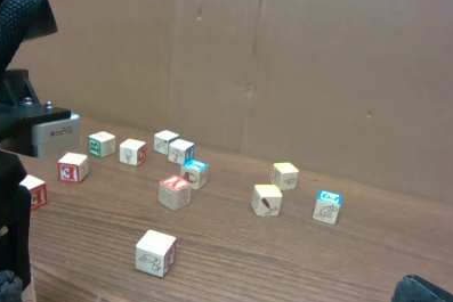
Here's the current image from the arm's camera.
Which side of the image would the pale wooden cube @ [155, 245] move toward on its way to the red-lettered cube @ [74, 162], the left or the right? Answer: Left
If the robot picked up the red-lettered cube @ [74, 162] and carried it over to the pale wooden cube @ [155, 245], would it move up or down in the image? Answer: Down
